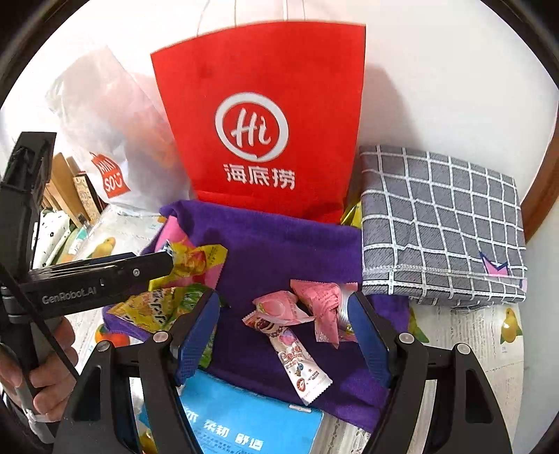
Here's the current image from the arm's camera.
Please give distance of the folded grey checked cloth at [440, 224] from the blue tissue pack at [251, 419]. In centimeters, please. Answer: My estimate is 31.2cm.
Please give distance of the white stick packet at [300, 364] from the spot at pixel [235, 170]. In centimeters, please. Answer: My estimate is 23.2cm.
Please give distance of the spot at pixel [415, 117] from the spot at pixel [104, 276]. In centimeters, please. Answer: My estimate is 40.3cm.
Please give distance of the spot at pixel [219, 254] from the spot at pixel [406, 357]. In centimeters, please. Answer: My estimate is 24.4cm.
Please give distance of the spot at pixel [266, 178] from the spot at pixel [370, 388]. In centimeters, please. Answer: My estimate is 26.2cm.
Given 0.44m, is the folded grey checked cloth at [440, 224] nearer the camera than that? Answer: yes
